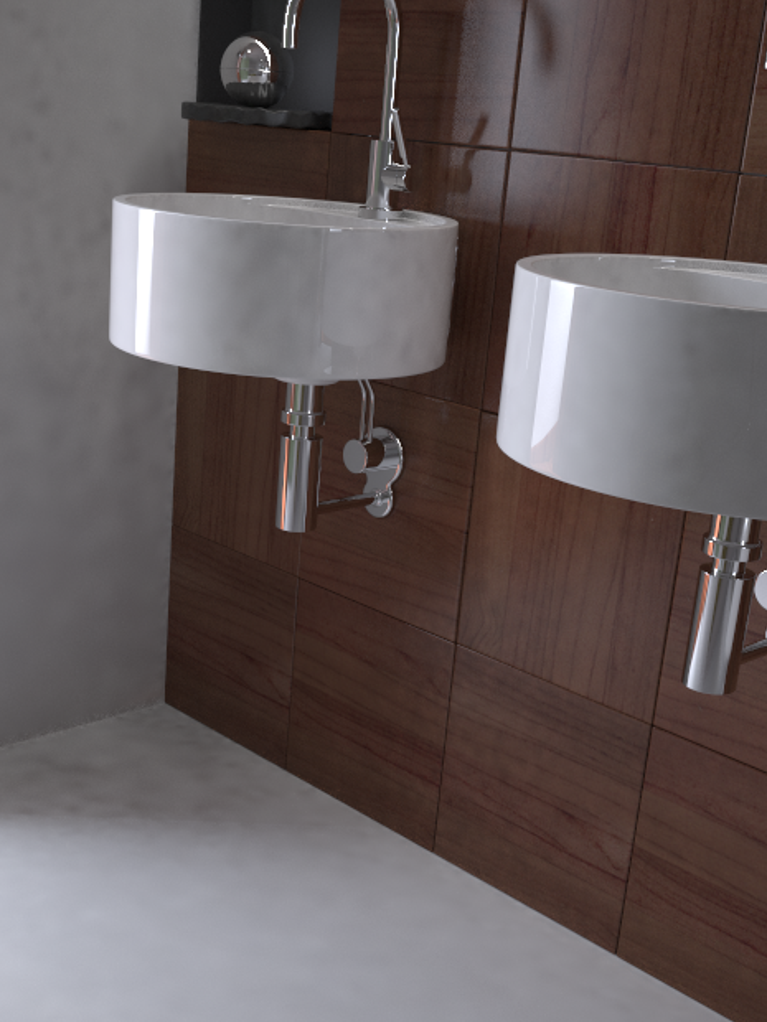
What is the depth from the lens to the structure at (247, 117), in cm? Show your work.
Edge pixels: (181, 110), (332, 121)
Real size parallel to the image plane ≈ 21.5 cm
Size in the image = sqrt((332 - 181)^2 + (121 - 110)^2) = 151 px
Focal length ≈ 1460 px
Distance = focal length * real size / size in the image = 1460 * 21.5 / 151 = 207.9 cm
